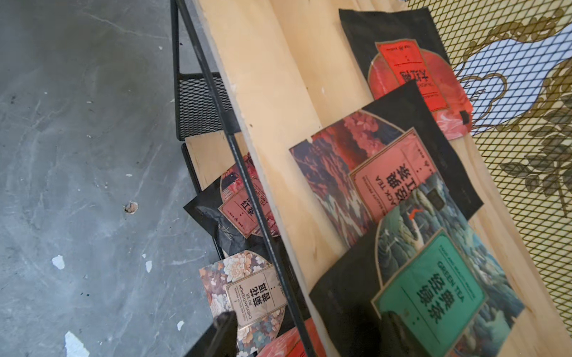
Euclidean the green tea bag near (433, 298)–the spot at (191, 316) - 20 cm.
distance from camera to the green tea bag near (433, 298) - 10 cm.
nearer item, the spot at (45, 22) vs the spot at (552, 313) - The spot at (552, 313).
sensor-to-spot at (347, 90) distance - 13 cm.
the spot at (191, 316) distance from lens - 22 cm.
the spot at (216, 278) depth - 22 cm.
